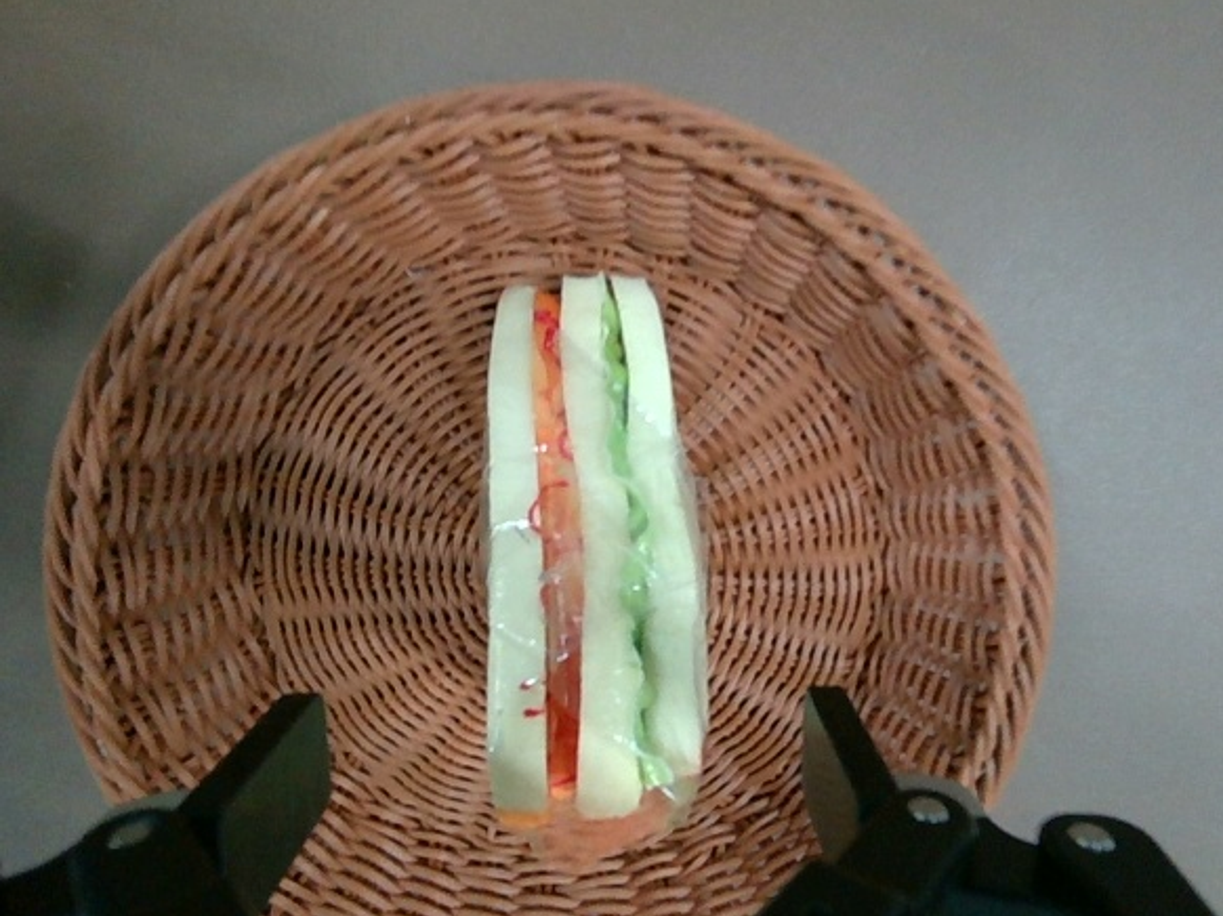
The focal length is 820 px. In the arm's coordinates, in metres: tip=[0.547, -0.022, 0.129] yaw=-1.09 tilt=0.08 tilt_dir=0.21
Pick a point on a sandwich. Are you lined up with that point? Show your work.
Sandwich: pixel (587, 578)
Spot straight below the gripper: (620, 678)
Offset right in the image ≈ -0.008 m
Offset up in the image ≈ 0.017 m
Image right, in the arm's axes = (cos(yaw), sin(yaw)) = (cos(-1.09), sin(-1.09)) = (0.462, -0.887)
Image up, in the arm's axes = (-sin(yaw), cos(yaw)) = (0.887, 0.462)
Move = offset right × image right + offset up × image up = -0.008 × (0.462, -0.887) + 0.017 × (0.887, 0.462) = (0.011, 0.015) m
New position = tip + move = (0.547, -0.022) + (0.011, 0.015) = (0.558, -0.007) m
Distance to move = √(0.011² + 0.015²) = 0.019 m
Lined up (within 0.02 m)? 0.019 < 0.02, so yes
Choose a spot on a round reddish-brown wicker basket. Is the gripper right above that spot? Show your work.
Round reddish-brown wicker basket: pixel (232, 408)
Spot straight below the gripper: (620, 678)
Offset right in the image ≈ -0.126 m
Offset up in the image ≈ 0.055 m
Image right, in the arm's axes = (cos(yaw), sin(yaw)) = (cos(-1.09), sin(-1.09)) = (0.462, -0.887)
Image up, in the arm's axes = (-sin(yaw), cos(yaw)) = (0.887, 0.462)
Move = offset right × image right + offset up × image up = -0.126 × (0.462, -0.887) + 0.055 × (0.887, 0.462) = (-0.009, 0.137) m
New position = tip + move = (0.547, -0.022) + (-0.009, 0.137) = (0.538, 0.115) m
Distance to move = √((-0.009)² + 0.137²) = 0.137 m
Lined up (within 0.02 m)? 0.137 ≥ 0.02, so no
